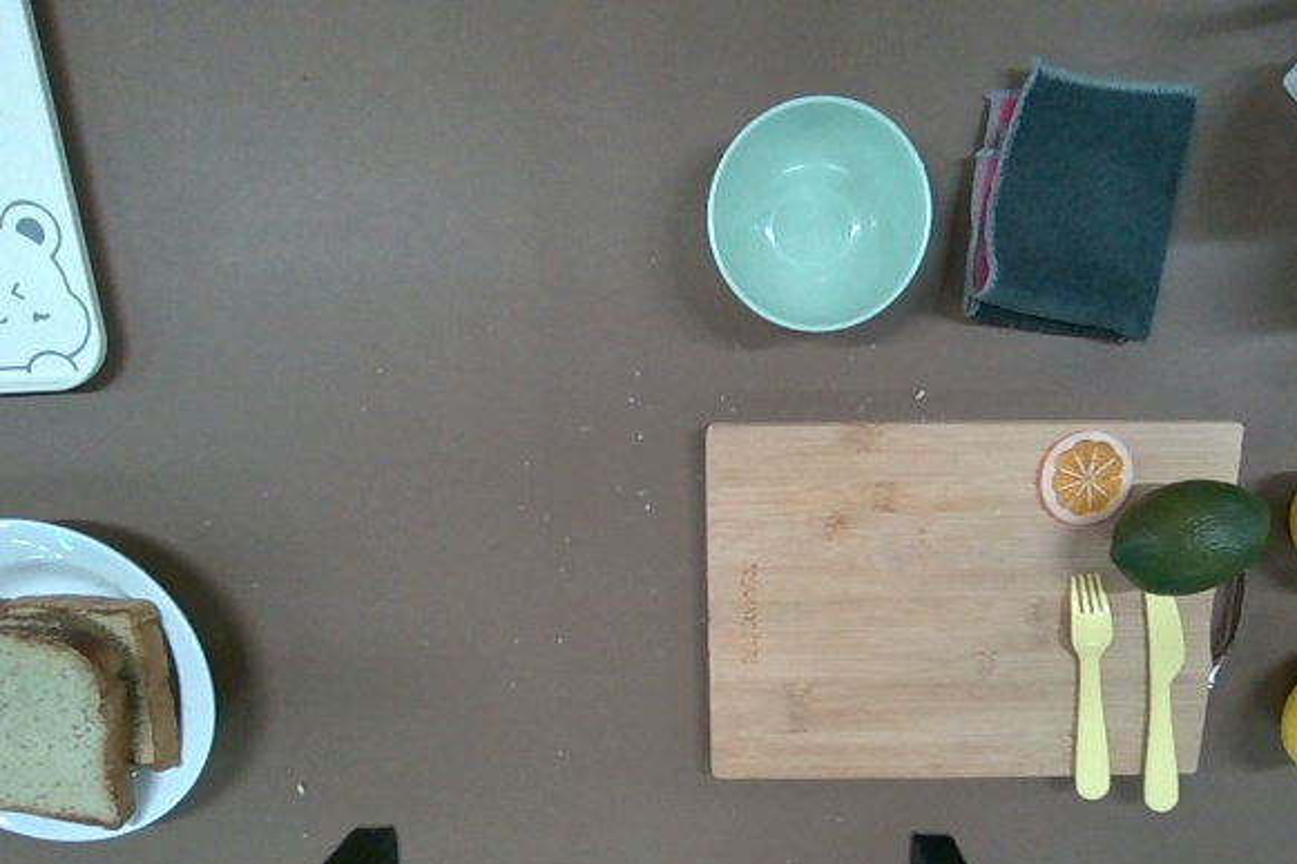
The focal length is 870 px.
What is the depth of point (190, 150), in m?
0.509
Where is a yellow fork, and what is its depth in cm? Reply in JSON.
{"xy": [1090, 682], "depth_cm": 55.9}
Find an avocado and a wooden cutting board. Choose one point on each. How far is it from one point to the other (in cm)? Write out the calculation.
Avocado: pixel (1190, 534), depth ≈ 48.1 cm
Wooden cutting board: pixel (972, 599), depth ≈ 55.1 cm
Offset in the image plane ≈ 11.1 cm
Depth offset = 55.1 - 48.1 = 7.0 cm
Straight-line distance = sqrt(offset in the image plane^2 + depth offset^2) = sqrt(11.1^2 + 7.0^2) = 13.1 cm
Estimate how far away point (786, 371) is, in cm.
53.4
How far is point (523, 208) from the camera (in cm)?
51.4
